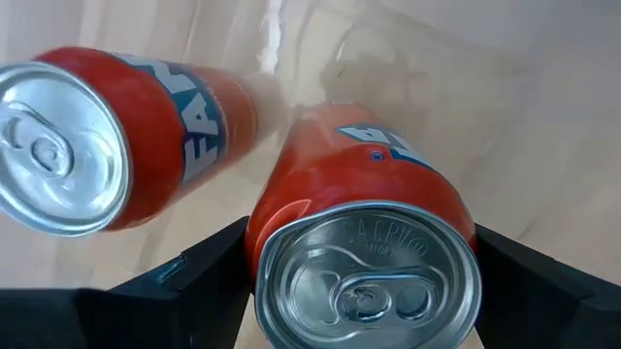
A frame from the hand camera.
the orange soda can near x=369, y=194 / the spot at x=139, y=191 distance (meters): 0.079
the orange soda can near x=369, y=194 observed depth (meters): 0.072
depth to the spot at x=391, y=246 (meters): 0.074
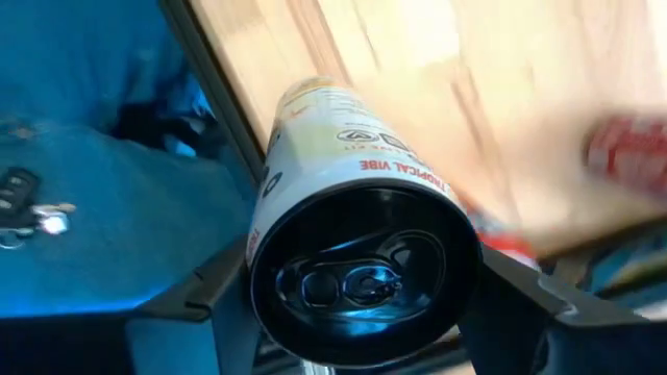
the white can near x=354, y=208 / the spot at x=350, y=339 distance (meters): 0.034
the white can near x=354, y=208 observed depth (meters): 0.073
depth to the spot at x=430, y=16 (meters): 0.274
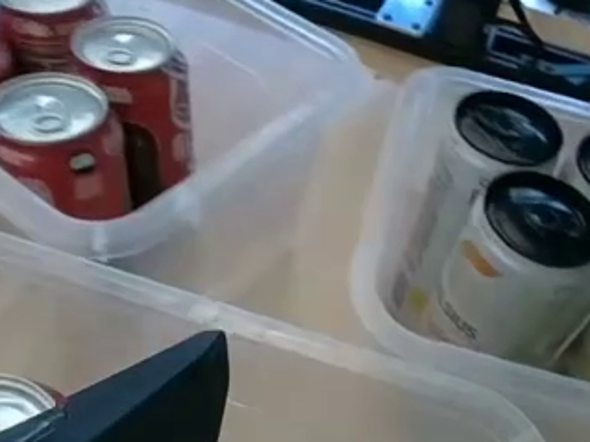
the spot at x=211, y=307 / the spot at x=15, y=97 distance (meters): 0.169
the spot at x=565, y=182 observed depth (meters): 0.279
depth to the spot at x=313, y=402 (meters): 0.235
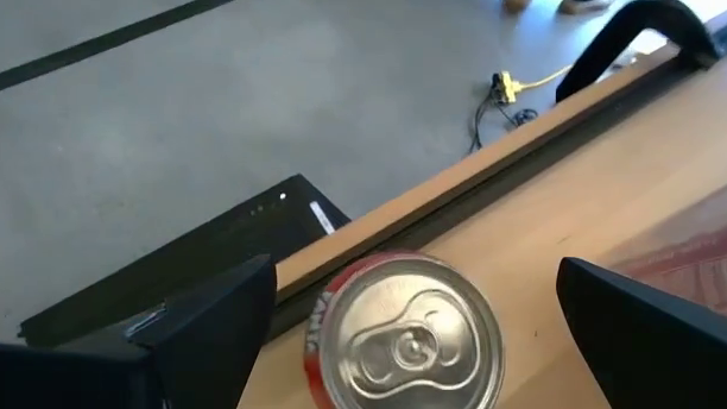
the red soda can near x=404, y=339 / the spot at x=310, y=346 distance (meters): 0.029
the red soda can near x=404, y=339 observed depth (meters): 0.116
depth to the spot at x=48, y=381 (meters): 0.043
